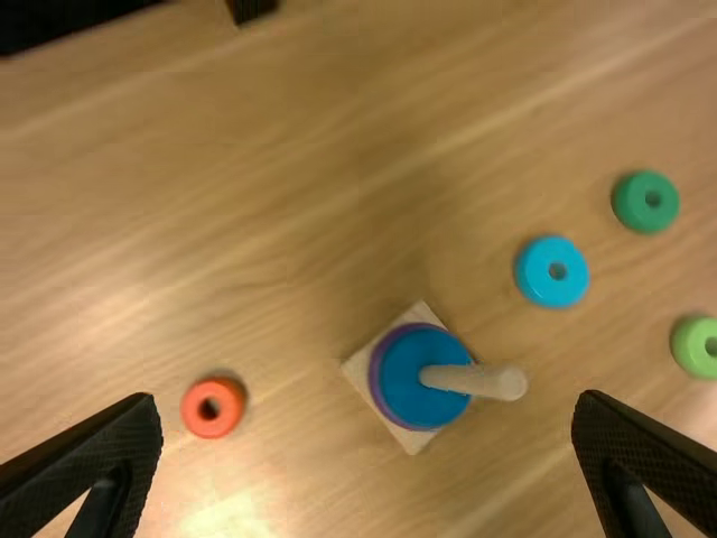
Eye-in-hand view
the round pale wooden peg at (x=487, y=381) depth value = 18.7cm
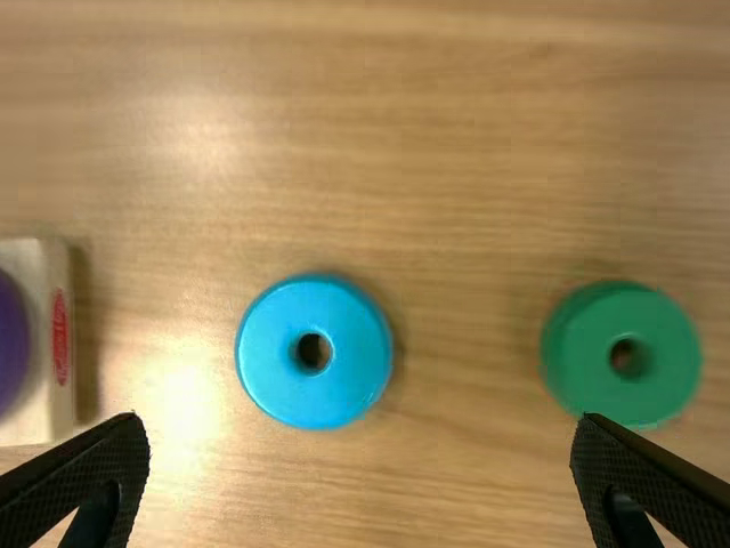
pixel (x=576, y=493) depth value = 18.2cm
